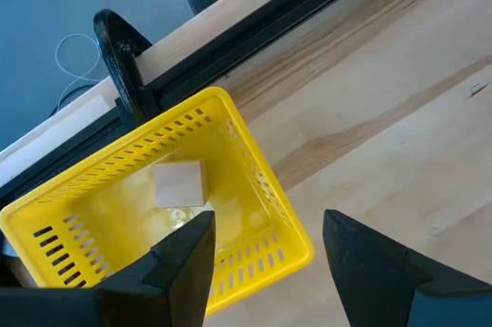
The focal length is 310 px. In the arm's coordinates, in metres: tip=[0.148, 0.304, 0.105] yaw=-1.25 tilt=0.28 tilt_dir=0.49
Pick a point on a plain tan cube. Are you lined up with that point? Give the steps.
Plain tan cube: at (181, 182)
Where the gripper would land: (269, 197)
Gap right in the picture ≈ -0.054 m
Gap up in the picture ≈ 0.008 m
Picture right, in the arm's axes = (cos(yaw), sin(yaw)) = (cos(-1.25), sin(-1.25)) = (0.315, -0.949)
Picture up, in the arm's axes = (-sin(yaw), cos(yaw)) = (0.949, 0.315)
Move = gap right · picture right + gap up · picture up = -0.054 · (0.315, -0.949) + 0.008 · (0.949, 0.315) = (-0.009, 0.054) m
New position = tip + move = (0.148, 0.304) + (-0.009, 0.054) = (0.139, 0.358) m
Distance to move = √((-0.009)² + 0.054²) = 0.055 m
Lined up (within 0.02 m)? 0.055 ≥ 0.02, so no
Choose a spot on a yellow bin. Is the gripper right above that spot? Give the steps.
Yellow bin: at (86, 223)
Where the gripper would land: (269, 197)
Gap right in the picture ≈ -0.130 m
Gap up in the picture ≈ -0.024 m
Picture right, in the arm's axes = (cos(yaw), sin(yaw)) = (cos(-1.25), sin(-1.25)) = (0.315, -0.949)
Picture up, in the arm's axes = (-sin(yaw), cos(yaw)) = (0.949, 0.315)
Move = gap right · picture right + gap up · picture up = -0.130 · (0.315, -0.949) + (-0.024) · (0.949, 0.315) = (-0.064, 0.116) m
New position = tip + move = (0.148, 0.304) + (-0.064, 0.116) = (0.084, 0.420) m
Distance to move = √((-0.064)² + 0.116²) = 0.132 m
Lined up (within 0.02 m)? 0.132 ≥ 0.02, so no
